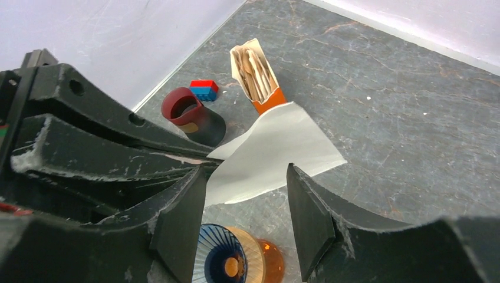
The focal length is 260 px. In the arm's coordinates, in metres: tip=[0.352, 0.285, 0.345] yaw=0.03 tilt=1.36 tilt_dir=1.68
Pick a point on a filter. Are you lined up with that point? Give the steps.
Filter: at (277, 150)
Where the gripper would land if lowered straight down: (266, 190)
Gap right in the image ≈ 0.016 m
Gap up in the image ≈ 0.016 m
Image right, in the arm's axes = (cos(yaw), sin(yaw)) = (cos(0.03), sin(0.03)) = (1.000, 0.030)
Image up, in the arm's axes = (-sin(yaw), cos(yaw)) = (-0.030, 1.000)
Move = gap right * image right + gap up * image up = 0.016 * (1.000, 0.030) + 0.016 * (-0.030, 1.000) = (0.016, 0.016) m
Goal = tip + move = (0.352, 0.285) + (0.016, 0.016) = (0.368, 0.301) m
Distance to move = sqrt(0.016^2 + 0.016^2) = 0.023 m
Lined up (within 0.02 m)? 0.023 >= 0.02, so no
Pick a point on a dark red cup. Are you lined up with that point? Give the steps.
Dark red cup: at (188, 115)
Where the gripper would land if lowered straight down: (266, 190)
Gap right in the image ≈ -0.191 m
Gap up in the image ≈ 0.204 m
Image right, in the arm's axes = (cos(yaw), sin(yaw)) = (cos(0.03), sin(0.03)) = (1.000, 0.030)
Image up, in the arm's axes = (-sin(yaw), cos(yaw)) = (-0.030, 1.000)
Move = gap right * image right + gap up * image up = -0.191 * (1.000, 0.030) + 0.204 * (-0.030, 1.000) = (-0.197, 0.198) m
Goal = tip + move = (0.352, 0.285) + (-0.197, 0.198) = (0.155, 0.483) m
Distance to move = sqrt((-0.197)^2 + 0.198^2) = 0.279 m
Lined up (within 0.02 m)? 0.279 >= 0.02, so no
